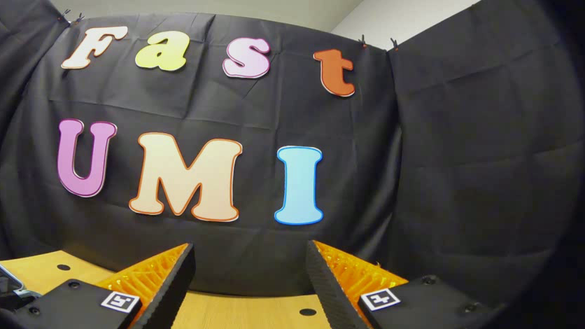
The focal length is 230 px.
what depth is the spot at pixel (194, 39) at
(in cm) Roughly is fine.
about 74 centimetres
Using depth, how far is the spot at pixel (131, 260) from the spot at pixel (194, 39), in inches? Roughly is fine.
about 40 inches
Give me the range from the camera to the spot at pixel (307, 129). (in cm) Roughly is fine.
about 84 centimetres
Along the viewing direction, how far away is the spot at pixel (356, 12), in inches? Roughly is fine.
about 65 inches
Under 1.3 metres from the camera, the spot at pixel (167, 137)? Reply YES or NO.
YES
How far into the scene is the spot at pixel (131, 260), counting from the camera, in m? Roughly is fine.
about 0.55 metres
